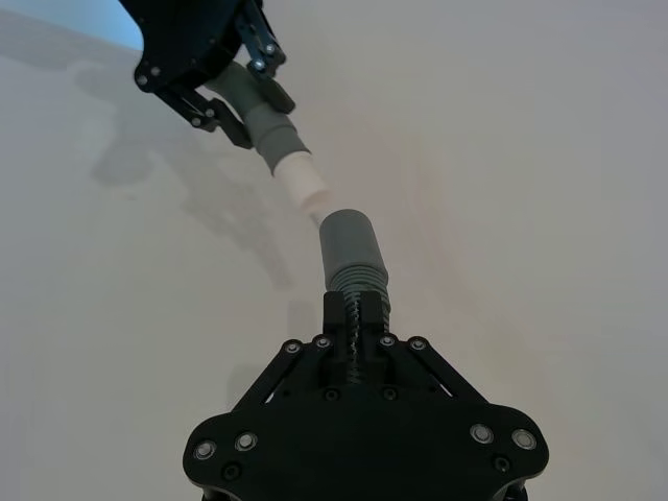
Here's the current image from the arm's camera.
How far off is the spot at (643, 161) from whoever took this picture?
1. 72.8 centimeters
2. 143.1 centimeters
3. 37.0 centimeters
3
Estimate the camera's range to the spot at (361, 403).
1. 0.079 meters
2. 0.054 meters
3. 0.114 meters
3
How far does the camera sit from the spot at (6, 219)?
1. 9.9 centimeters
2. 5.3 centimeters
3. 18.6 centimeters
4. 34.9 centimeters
4
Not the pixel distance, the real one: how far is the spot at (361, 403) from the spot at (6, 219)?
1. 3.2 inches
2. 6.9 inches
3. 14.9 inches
3
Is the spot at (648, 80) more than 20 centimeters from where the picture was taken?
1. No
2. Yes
2
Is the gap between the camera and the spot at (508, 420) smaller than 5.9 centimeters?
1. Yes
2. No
2
